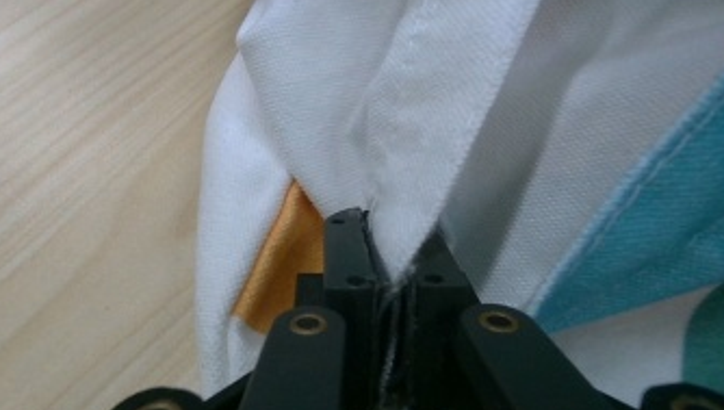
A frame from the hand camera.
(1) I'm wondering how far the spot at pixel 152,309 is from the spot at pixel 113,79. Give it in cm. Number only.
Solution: 8.8
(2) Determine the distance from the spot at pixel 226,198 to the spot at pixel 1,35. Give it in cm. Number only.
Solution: 13.8
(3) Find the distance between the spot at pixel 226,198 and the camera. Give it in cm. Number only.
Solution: 11.4
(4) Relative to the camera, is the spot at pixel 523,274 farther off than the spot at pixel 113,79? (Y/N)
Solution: N.
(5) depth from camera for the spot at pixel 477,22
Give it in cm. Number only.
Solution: 9.2
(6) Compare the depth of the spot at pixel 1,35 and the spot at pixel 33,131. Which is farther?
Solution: spot at pixel 1,35
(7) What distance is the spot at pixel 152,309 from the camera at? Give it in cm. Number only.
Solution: 12.1
